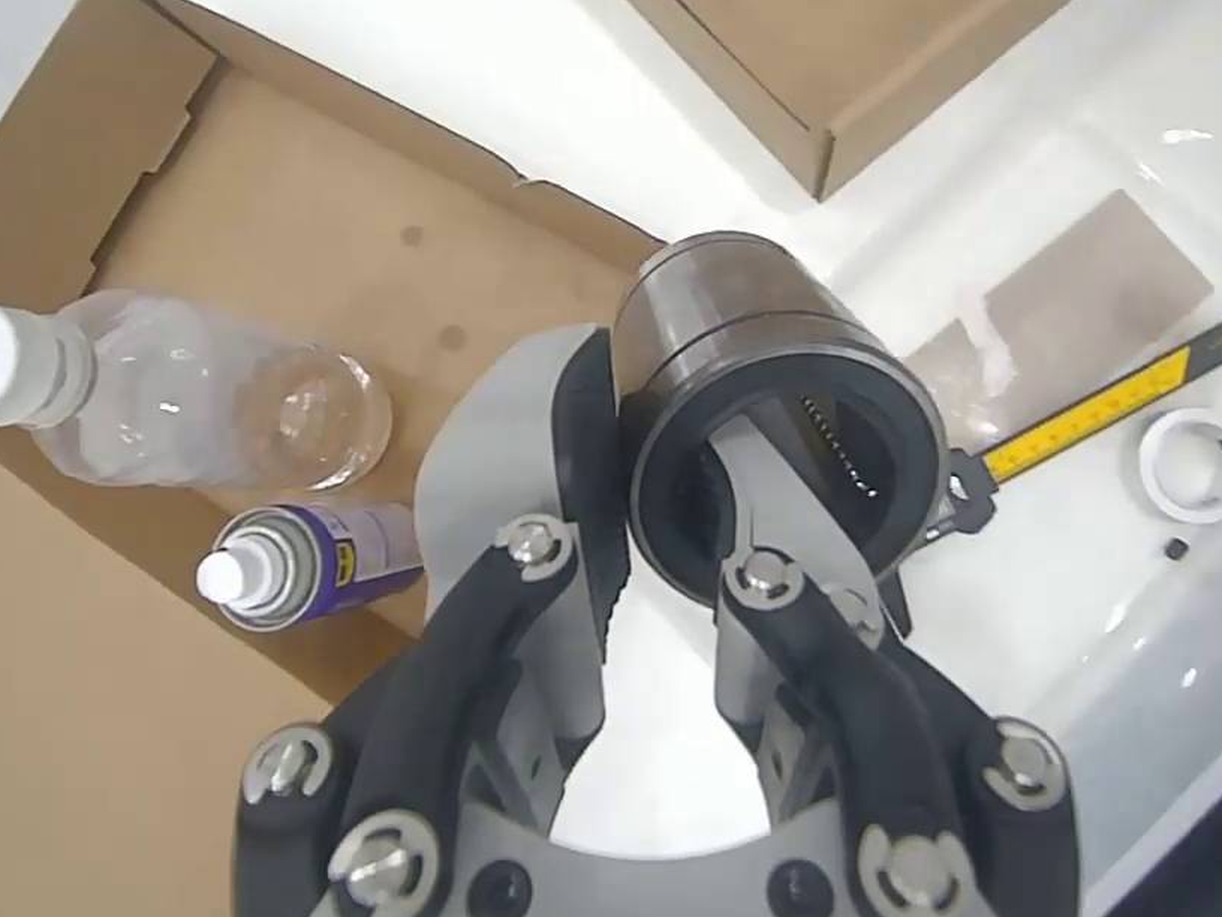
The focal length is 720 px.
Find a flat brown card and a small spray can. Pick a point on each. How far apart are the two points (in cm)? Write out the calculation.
Flat brown card: at (1096, 285), depth ≈ 31.8 cm
Small spray can: at (301, 564), depth ≈ 23.3 cm
Gap in the image plane ≈ 33.3 cm
Depth gap = 31.8 - 23.3 = 8.5 cm
Total distance = sqrt(gap in the image plane^2 + depth gap^2) = sqrt(33.3^2 + 8.5^2) = 34.4 cm
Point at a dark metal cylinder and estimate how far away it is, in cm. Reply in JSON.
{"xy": [755, 343], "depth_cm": 11.3}
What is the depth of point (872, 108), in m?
0.275
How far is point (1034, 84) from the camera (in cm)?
33.5
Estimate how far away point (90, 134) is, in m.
0.341
